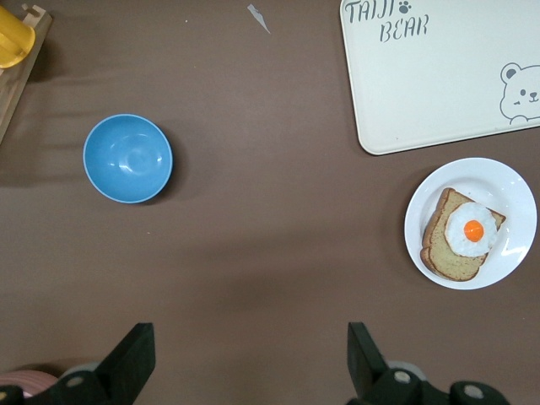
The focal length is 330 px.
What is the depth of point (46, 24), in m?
0.512
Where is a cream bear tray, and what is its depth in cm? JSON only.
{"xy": [443, 72], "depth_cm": 53.6}
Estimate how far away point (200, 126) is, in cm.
54.0
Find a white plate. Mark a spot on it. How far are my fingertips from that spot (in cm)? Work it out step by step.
Where the fingertips would meet: pixel (252, 329), depth ≈ 16.4 cm
White plate: pixel (486, 180), depth ≈ 54.1 cm
Forward = object depth − fingertip depth = 54.1 − 16.4 = 37.7 cm
Right of the fingertips ≈ 36.7 cm
Down from the fingertips ≈ -10.4 cm
Distance = √(forward² + right² + down²) = √(37.7² + 36.7² + (-10.4)²) = 53.6 cm
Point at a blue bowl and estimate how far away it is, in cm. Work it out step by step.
Location: (126, 153)
Edges: (95, 126), (159, 190)
Apparent size = √((159 − 95)² + (190 − 126)²) = 91 px
Real size ≈ 13.4 cm
Depth = focal length × real size / apparent size = 330 × 13.4 / 91 = 48.6 cm
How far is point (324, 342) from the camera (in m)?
0.588
